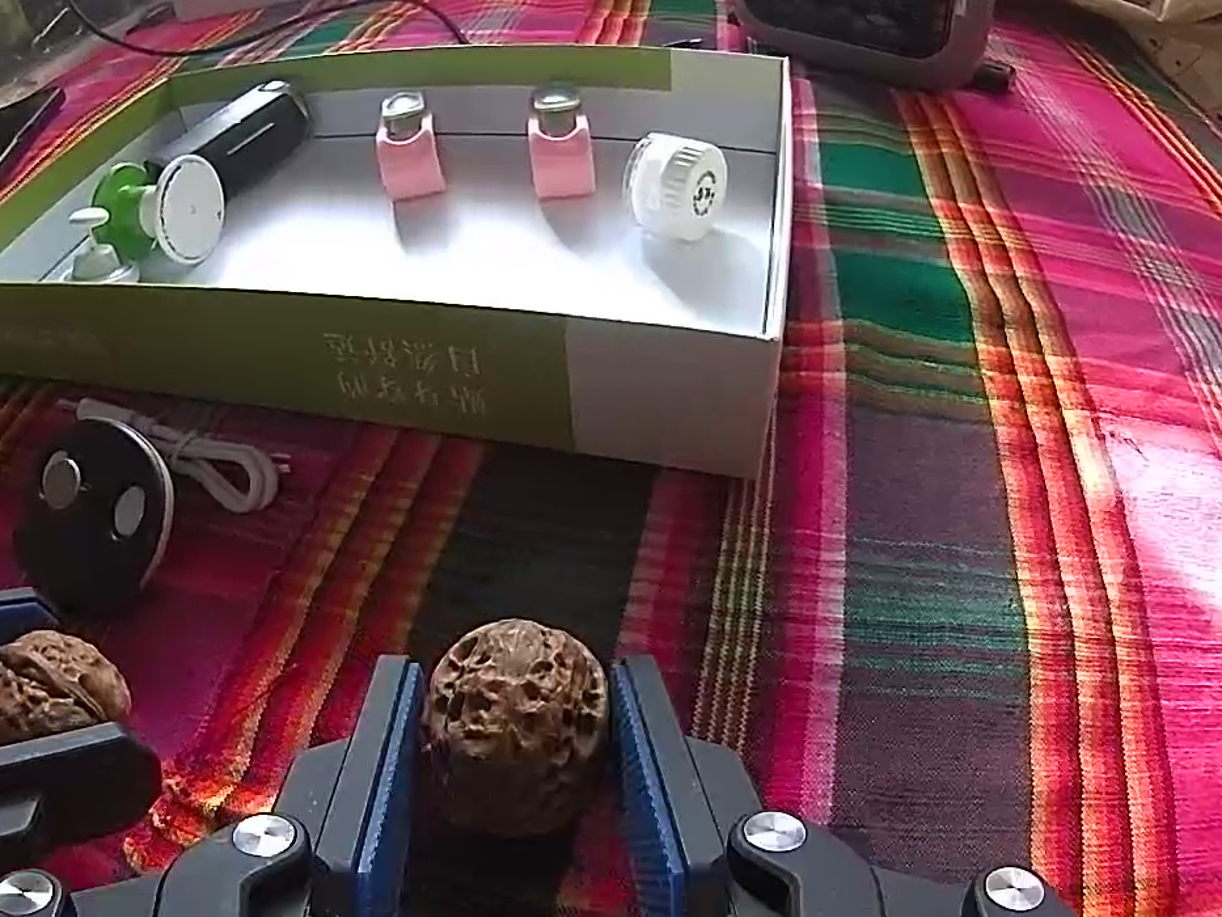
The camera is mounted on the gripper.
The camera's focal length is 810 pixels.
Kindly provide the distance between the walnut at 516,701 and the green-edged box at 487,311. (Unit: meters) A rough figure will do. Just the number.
0.07
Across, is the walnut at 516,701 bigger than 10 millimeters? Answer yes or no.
yes
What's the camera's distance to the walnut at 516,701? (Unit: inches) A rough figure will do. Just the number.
4
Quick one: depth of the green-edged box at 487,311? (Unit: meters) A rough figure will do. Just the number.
0.14
